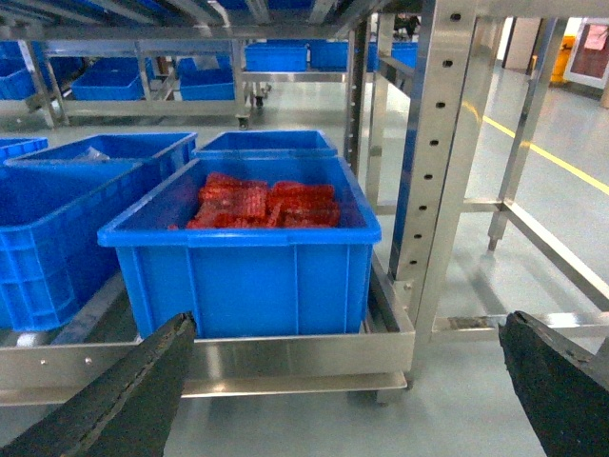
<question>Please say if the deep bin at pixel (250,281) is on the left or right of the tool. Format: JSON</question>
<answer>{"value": "left"}</answer>
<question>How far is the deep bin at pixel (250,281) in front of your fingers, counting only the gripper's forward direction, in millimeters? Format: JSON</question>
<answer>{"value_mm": 318}</answer>
